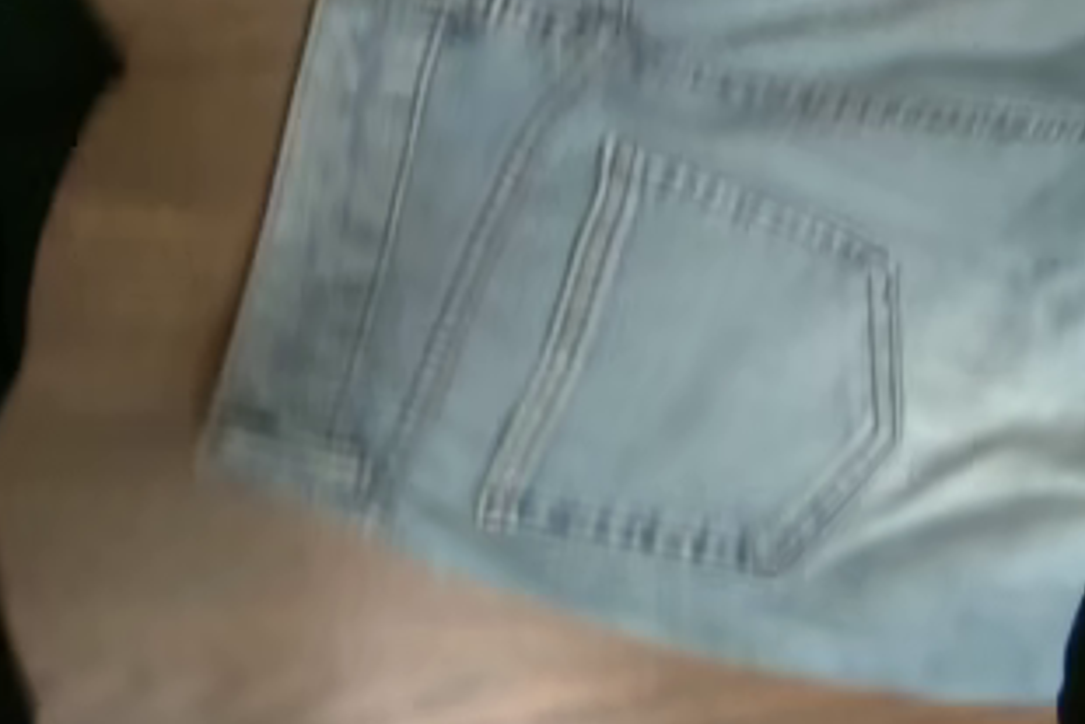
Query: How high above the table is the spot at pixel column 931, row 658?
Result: 0 mm
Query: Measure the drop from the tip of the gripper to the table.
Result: 277 mm
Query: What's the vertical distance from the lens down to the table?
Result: 366 mm
